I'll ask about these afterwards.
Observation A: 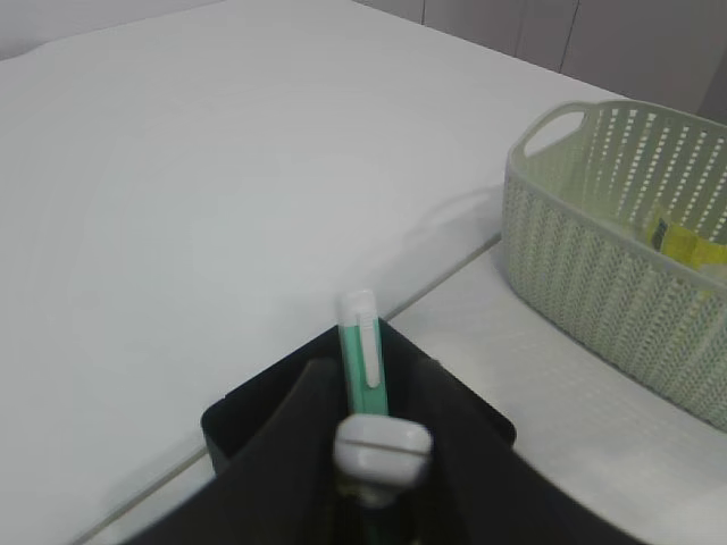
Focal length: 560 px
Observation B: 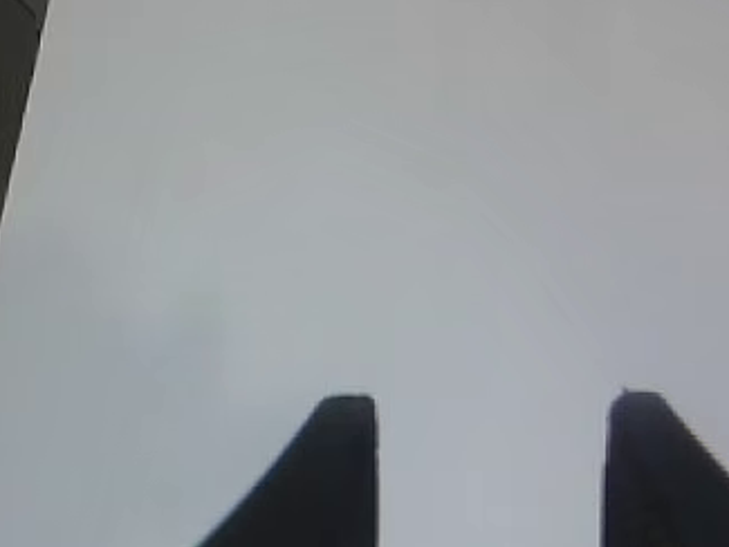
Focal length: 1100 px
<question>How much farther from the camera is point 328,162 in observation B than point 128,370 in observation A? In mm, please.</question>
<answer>201 millimetres</answer>
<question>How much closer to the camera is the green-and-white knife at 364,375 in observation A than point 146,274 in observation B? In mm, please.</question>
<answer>317 millimetres</answer>
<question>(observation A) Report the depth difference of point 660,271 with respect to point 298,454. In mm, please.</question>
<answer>approximately 180 millimetres</answer>
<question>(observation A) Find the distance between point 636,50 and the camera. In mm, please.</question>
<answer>approximately 1426 millimetres</answer>
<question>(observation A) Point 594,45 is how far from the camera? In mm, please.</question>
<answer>approximately 1486 millimetres</answer>
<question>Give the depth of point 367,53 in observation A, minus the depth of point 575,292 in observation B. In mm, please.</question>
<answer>210 millimetres</answer>
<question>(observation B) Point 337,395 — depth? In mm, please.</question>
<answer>approximately 476 millimetres</answer>
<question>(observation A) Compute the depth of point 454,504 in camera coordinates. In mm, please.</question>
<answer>approximately 70 millimetres</answer>
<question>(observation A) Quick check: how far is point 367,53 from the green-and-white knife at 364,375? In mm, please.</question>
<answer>approximately 544 millimetres</answer>
